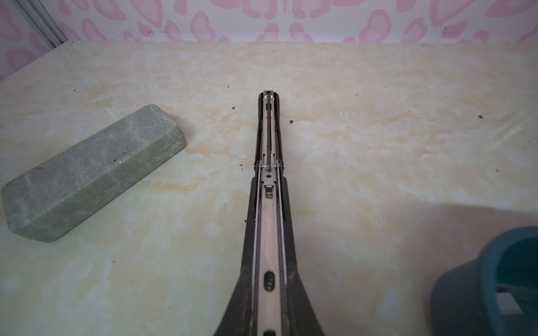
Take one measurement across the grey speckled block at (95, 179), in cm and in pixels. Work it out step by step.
True size ~ 7.1 cm
Endpoints: (75, 144), (108, 202)
Size in pixels = sqrt((108 - 75)**2 + (202 - 144)**2) = 67 px
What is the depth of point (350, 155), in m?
0.22
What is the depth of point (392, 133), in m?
0.24
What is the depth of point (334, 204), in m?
0.19
